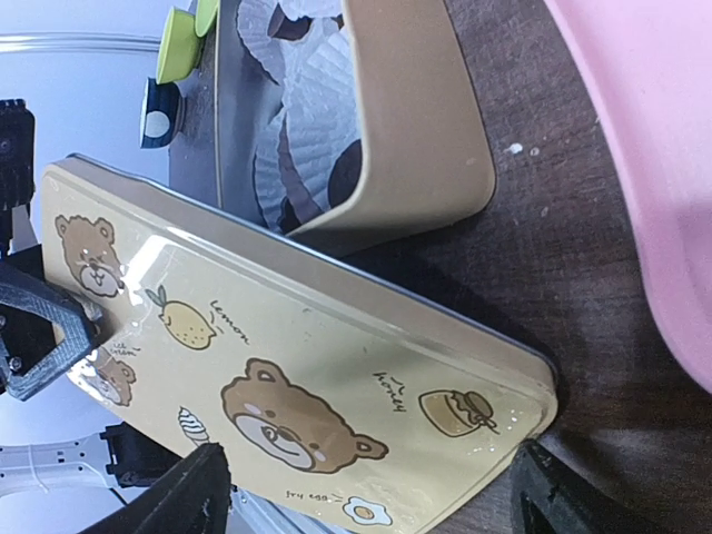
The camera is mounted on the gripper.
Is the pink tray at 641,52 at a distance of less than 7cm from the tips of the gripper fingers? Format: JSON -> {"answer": false}
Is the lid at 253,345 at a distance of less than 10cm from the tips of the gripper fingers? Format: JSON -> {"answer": true}
